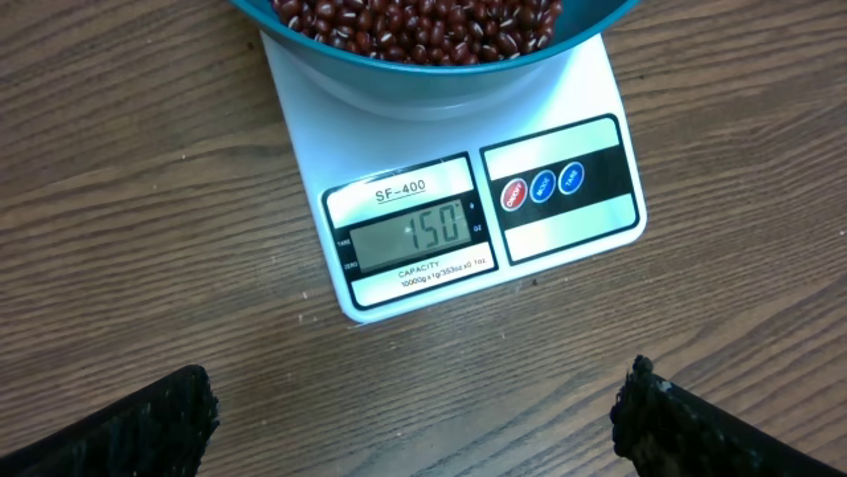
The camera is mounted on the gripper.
What is the projected distance from the fingertips to the white scale at (471, 194) along the approach direction? A rough figure will do. Approximately 0.11 m
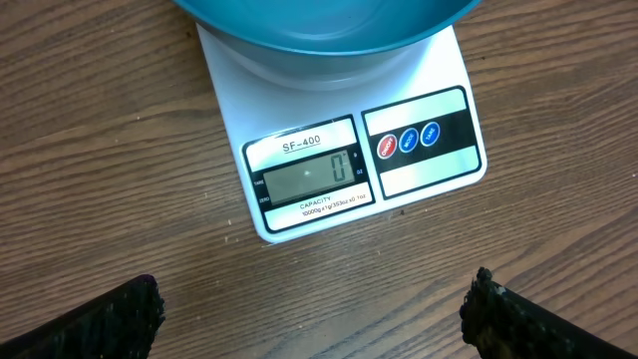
What is the projected distance from the fingertips to the display at (320, 174) along the approach direction? A rough figure will do. Approximately 0.11 m
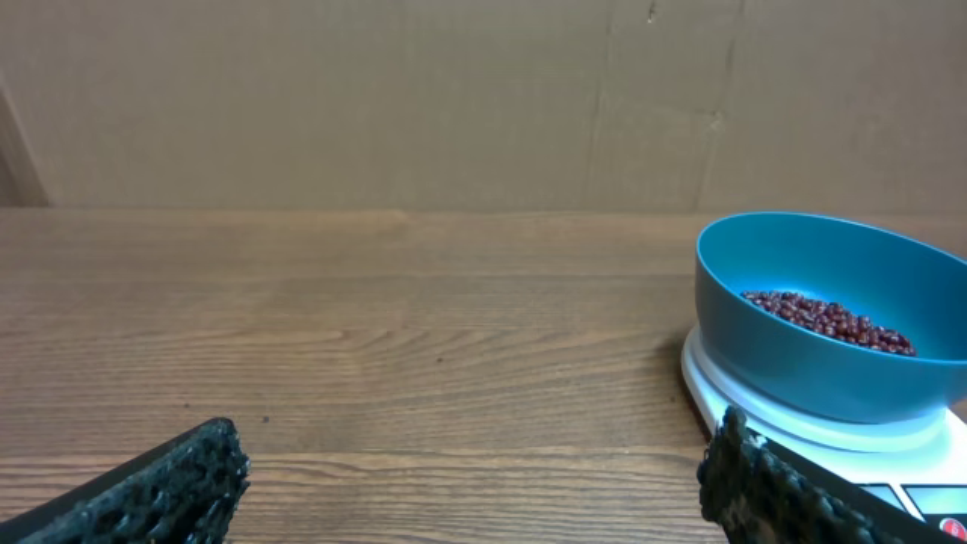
What is the projected distance from the fingertips to the blue bowl at (840, 262) along the approach direction? A rough figure will do. Approximately 0.25 m
